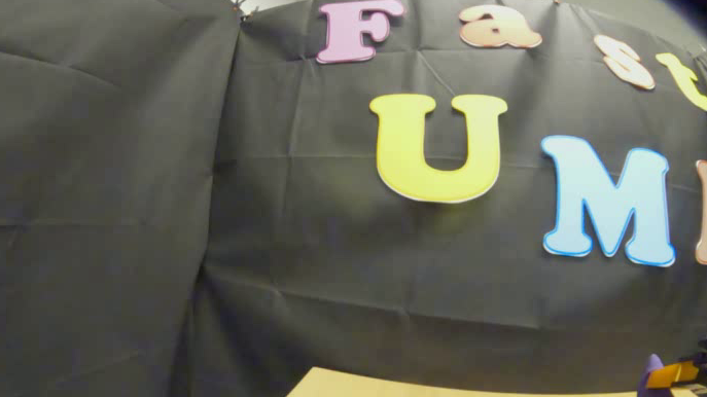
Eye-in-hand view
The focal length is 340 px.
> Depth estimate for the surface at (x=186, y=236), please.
94.9 cm
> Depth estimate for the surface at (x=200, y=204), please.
102.6 cm
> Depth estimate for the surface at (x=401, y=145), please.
90.3 cm
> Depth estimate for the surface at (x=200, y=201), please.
102.8 cm
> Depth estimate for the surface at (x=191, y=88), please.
100.4 cm
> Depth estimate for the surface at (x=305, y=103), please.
103.1 cm
